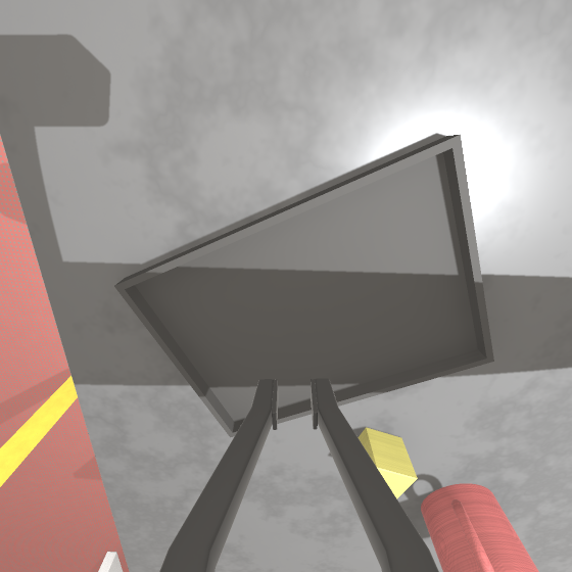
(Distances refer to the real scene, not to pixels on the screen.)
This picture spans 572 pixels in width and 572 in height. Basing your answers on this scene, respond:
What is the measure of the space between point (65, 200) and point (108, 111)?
67mm

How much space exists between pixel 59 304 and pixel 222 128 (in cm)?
18.8

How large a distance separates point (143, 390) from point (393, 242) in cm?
25.4

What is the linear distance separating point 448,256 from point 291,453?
0.814 ft

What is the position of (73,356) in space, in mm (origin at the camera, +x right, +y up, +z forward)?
(-187, -62, 249)

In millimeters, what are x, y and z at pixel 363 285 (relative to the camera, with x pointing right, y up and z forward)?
(58, 0, 212)

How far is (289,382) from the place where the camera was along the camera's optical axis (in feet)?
0.834

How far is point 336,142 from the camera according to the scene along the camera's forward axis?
0.173m

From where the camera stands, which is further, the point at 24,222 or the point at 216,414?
the point at 24,222

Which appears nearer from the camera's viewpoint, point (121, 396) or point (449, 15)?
point (449, 15)

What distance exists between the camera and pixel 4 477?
0.944 meters

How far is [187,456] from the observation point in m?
0.306

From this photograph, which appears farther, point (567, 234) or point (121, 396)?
point (121, 396)

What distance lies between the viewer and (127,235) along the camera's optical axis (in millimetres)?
201

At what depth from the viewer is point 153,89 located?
16.3 cm

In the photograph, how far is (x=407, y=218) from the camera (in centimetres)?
19.0

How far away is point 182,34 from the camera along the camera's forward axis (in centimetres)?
15.2
